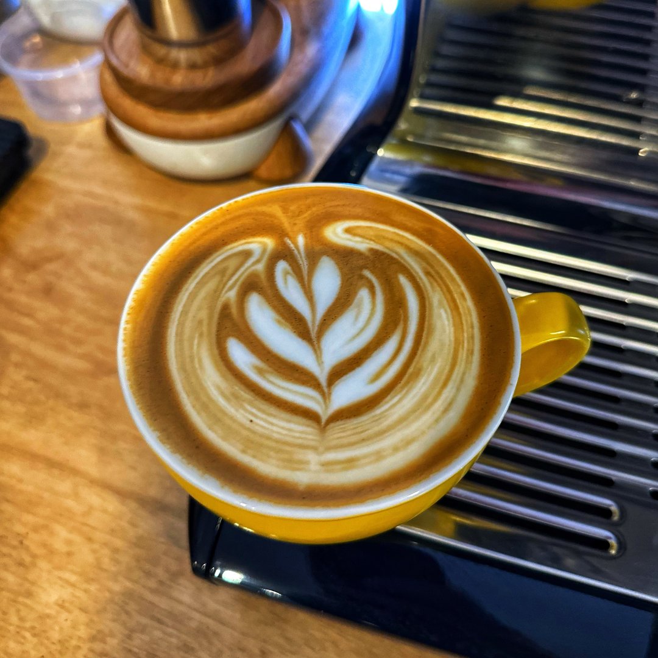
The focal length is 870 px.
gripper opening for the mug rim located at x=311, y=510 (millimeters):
97
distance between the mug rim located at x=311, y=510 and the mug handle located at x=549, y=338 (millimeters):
80
